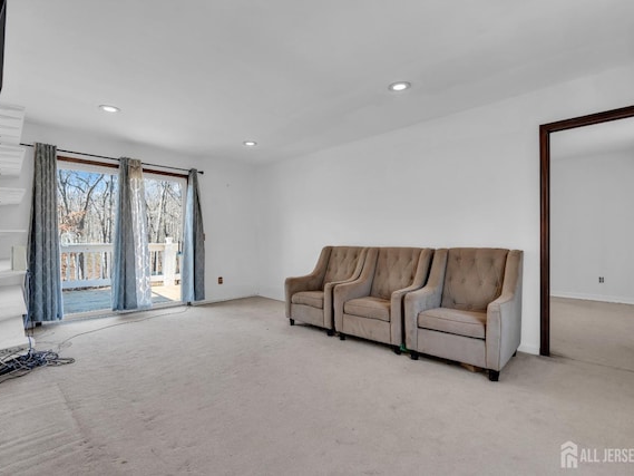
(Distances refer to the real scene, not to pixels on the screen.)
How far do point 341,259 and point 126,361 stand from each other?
8.44 feet

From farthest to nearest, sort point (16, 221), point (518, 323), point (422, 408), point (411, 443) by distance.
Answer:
point (16, 221) > point (518, 323) > point (422, 408) > point (411, 443)

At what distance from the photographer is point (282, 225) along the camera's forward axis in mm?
5646

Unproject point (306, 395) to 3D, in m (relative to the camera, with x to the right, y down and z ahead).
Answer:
(-0.07, 1.06, 2.28)

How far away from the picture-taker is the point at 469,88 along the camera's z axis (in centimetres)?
295

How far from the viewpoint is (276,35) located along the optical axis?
2.20m

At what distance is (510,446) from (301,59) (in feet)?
9.03

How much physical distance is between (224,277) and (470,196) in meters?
4.03

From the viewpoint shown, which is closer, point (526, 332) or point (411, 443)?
point (411, 443)

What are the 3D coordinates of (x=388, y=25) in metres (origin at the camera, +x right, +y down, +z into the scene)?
(0.45, -1.33, 2.10)

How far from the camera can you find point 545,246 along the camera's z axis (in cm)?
294

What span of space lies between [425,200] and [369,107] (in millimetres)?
1193

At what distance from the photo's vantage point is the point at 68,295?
5.47 meters

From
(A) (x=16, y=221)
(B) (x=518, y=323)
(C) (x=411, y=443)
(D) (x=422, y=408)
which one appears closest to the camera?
(C) (x=411, y=443)

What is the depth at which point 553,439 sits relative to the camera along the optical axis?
1.74 meters

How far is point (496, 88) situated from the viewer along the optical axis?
2.94 metres

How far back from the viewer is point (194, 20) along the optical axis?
2060mm

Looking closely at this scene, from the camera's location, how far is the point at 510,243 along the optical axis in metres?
3.15

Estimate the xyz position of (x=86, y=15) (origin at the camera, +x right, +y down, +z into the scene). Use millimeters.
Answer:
(-1361, -1318, 2011)

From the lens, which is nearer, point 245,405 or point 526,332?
point 245,405

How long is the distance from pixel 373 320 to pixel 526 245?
61.5 inches

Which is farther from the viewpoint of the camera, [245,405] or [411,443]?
[245,405]

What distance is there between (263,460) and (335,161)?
3891 millimetres
